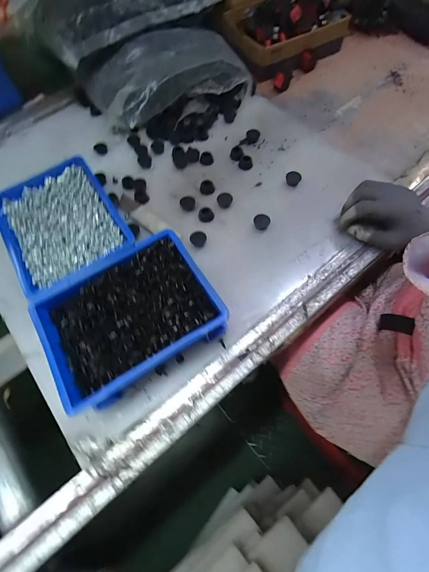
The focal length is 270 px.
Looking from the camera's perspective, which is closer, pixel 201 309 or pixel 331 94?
pixel 201 309

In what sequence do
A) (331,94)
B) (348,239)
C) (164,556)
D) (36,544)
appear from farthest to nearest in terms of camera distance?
1. (164,556)
2. (331,94)
3. (348,239)
4. (36,544)

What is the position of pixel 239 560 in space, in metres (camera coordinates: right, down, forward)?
(0.049, 0.541, 0.541)

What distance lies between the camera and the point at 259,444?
0.934 metres

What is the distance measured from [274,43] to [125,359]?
0.623 metres

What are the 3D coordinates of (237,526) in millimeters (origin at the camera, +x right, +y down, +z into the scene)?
(50, 517, 590)

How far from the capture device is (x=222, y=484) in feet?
3.233

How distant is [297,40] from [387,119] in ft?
0.745

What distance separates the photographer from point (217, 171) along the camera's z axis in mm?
470

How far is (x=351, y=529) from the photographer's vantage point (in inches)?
6.38

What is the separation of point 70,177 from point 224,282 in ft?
0.888

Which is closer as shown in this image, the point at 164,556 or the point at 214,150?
the point at 214,150

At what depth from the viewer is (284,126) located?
50.4 cm

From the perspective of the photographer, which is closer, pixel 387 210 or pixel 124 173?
pixel 387 210

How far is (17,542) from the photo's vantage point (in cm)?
27.9

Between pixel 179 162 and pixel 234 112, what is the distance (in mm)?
163

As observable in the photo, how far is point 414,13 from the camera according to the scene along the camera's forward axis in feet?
2.075

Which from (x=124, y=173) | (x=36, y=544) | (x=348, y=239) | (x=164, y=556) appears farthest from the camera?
(x=164, y=556)

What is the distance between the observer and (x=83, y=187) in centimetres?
39.5

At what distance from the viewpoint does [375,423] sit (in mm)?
366

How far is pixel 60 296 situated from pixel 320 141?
19.30 inches

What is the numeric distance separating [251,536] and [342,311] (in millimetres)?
509

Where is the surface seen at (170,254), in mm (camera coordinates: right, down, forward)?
(-55, -39, 339)
